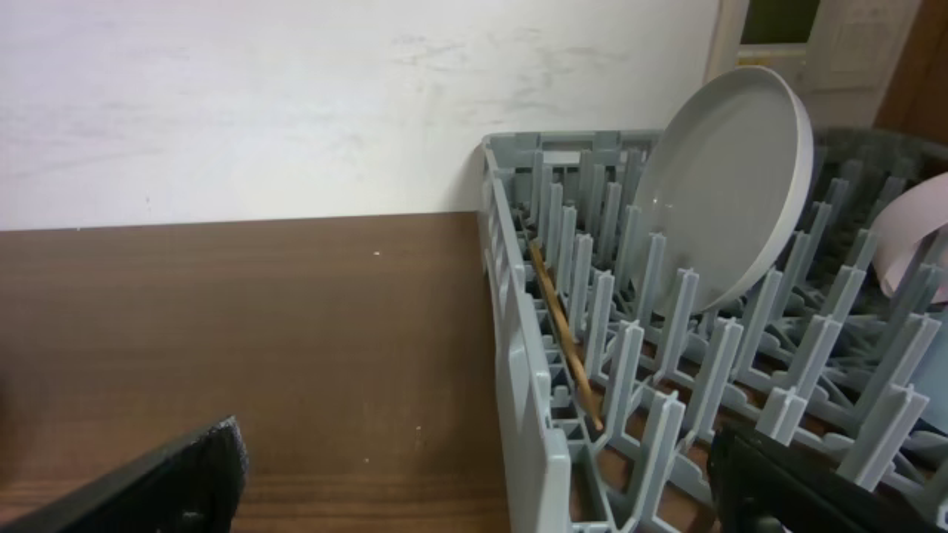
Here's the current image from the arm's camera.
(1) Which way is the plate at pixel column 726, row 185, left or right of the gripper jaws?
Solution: Right, judging by the image.
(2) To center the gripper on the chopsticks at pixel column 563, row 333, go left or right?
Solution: I'm going with right.
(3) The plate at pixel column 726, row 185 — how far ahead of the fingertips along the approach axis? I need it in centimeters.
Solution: 27.4 centimeters more.
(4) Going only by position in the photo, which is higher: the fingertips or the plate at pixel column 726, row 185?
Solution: The plate at pixel column 726, row 185 is higher in the photo.
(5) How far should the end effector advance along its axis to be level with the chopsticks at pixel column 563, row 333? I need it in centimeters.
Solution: 23.7 centimeters or so.
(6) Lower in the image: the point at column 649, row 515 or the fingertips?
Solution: In the image, the point at column 649, row 515 appears lower than the fingertips.
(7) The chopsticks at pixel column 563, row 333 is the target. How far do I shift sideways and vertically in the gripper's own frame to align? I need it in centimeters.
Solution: You'd move 6.9 centimeters to the right and 12.7 centimeters down.
